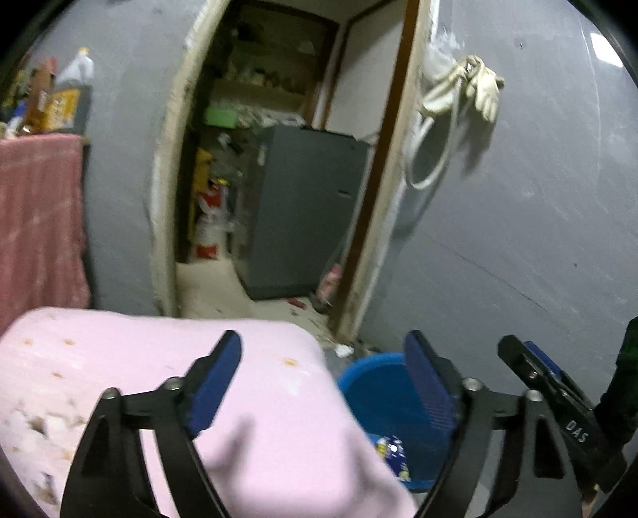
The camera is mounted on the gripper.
depth from camera for the tub located at (375, 383)
A: 24.8 centimeters
B: 14.4 centimeters
C: 42.9 centimeters
D: 74.2 centimeters
C
Given the pink cloth-covered table located at (159, 359) and pixel (213, 155), return the one farther from the camera.
A: the pink cloth-covered table located at (159, 359)
B: pixel (213, 155)
B
distance camera pixel (241, 170)
A: 208.6 centimeters
B: 320.9 centimeters
C: 88.2 centimeters
D: 135.6 centimeters
D
Depth check: which is nearer the camera, pixel (428, 403) or pixel (315, 222)?
A: pixel (315, 222)
B: pixel (428, 403)
B
I want to know how far pixel (302, 462) is from the camera.
A: 27.9 centimeters
B: 52.4 centimeters
C: 14.8 centimeters
D: 7.9 centimeters
C
Tell me if pixel (298, 99) is farther away than pixel (269, 259).
A: No
B: Yes
B
Determine the distance from the tub located at (375, 383) to the pink cloth-covered table located at (159, 359).
A: 18.0 centimeters
B: 37.7 centimeters
B
